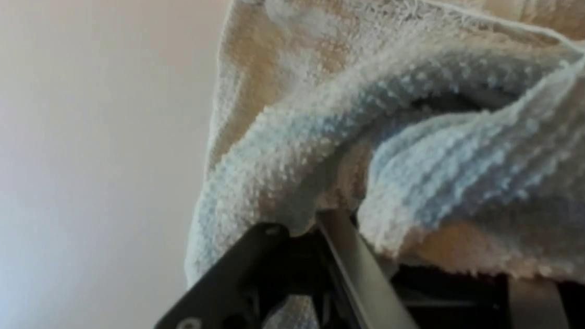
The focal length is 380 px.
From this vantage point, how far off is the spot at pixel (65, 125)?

Somewhere near 217 millimeters.

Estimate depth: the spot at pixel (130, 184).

That's 219 millimeters.

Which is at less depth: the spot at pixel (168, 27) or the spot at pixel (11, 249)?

Going with the spot at pixel (168, 27).

